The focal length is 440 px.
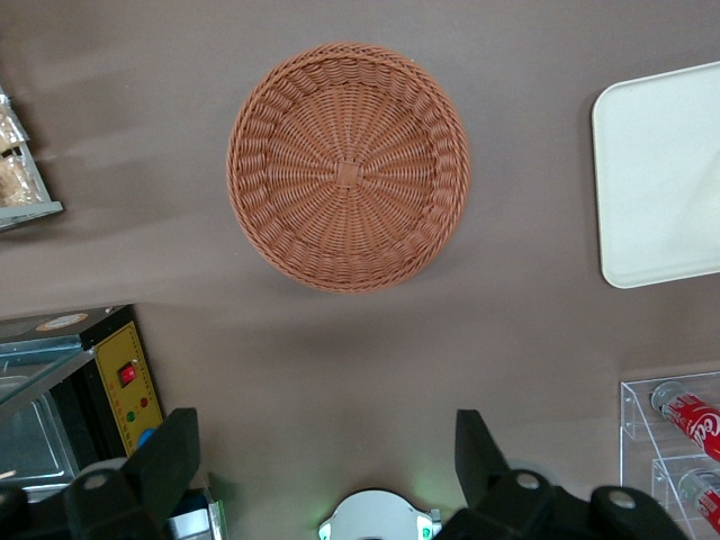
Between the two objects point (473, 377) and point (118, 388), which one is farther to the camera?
point (473, 377)

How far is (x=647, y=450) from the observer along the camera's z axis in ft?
2.193

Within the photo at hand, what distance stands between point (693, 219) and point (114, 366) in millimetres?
791

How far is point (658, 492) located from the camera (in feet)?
2.218

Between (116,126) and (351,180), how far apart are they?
0.319 m

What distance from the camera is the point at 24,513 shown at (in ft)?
0.324

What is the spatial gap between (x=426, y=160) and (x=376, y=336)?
25.7cm

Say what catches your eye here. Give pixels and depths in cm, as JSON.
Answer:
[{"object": "tray", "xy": [665, 181], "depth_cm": 56.1}, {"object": "basket", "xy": [350, 170], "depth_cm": 56.3}]

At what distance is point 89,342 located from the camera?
1.755ft

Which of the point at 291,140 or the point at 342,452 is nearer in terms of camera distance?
the point at 291,140

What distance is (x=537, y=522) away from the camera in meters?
0.091

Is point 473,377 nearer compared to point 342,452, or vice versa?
point 473,377

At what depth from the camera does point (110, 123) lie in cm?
57.1

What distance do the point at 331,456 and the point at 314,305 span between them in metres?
0.256

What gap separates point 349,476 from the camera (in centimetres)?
70.4

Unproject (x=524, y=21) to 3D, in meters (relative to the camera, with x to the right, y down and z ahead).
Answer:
(0.194, -0.305, 0.520)

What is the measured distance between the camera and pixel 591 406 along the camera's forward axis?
2.146 ft

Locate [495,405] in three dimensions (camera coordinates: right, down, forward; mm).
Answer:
(201, 196, 659)
